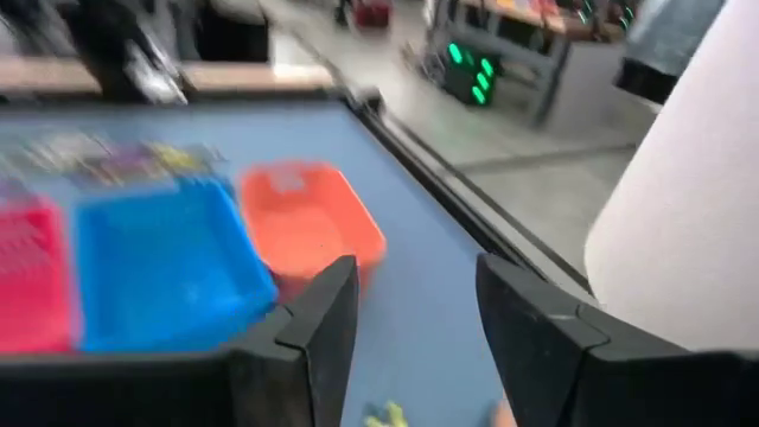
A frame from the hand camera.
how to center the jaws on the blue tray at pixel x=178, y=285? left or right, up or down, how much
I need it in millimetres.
Left 180 mm and down 114 mm
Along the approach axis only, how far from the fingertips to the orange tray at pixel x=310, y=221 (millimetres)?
About 295 mm
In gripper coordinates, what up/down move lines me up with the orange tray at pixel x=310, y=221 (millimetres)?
Down 100 mm
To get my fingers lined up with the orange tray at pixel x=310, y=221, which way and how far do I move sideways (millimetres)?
Left 86 mm
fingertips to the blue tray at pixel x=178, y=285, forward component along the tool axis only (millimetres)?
About 185 mm
